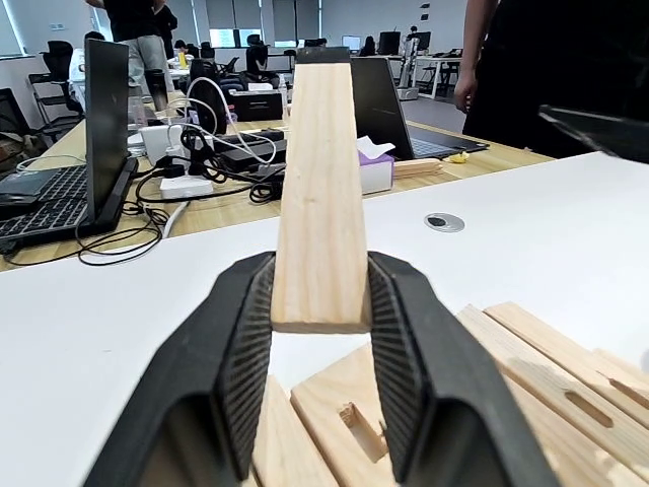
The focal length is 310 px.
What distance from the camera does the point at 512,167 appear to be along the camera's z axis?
0.74m

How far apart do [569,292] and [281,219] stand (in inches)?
15.65

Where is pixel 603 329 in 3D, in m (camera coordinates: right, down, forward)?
(0.285, 0.078, 0.312)

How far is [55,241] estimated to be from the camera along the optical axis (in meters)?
0.47

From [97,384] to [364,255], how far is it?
0.29m

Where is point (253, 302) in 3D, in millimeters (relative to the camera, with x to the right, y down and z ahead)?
(-17, 12, 72)

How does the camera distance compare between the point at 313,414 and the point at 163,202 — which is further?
the point at 163,202

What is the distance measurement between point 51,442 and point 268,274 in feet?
0.88

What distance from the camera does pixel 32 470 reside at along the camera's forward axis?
0.21 metres

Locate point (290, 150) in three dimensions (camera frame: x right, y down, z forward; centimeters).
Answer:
(-1.4, -4.4, 13.1)

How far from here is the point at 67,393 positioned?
0.26 m

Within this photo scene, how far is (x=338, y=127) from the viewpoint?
13.8 cm

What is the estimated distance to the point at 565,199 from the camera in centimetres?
57.8

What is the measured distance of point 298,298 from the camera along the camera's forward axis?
9.3 centimetres

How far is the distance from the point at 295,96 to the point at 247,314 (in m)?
0.12

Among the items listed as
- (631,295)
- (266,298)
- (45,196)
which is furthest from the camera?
(45,196)

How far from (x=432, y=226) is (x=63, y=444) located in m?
0.49

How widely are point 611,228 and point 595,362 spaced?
1.233 feet

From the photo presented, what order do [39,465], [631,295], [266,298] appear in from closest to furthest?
[266,298] < [39,465] < [631,295]

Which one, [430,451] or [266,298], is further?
[266,298]

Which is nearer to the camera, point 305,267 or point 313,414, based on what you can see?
point 305,267

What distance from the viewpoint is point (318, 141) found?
0.438 feet

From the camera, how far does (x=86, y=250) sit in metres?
0.45
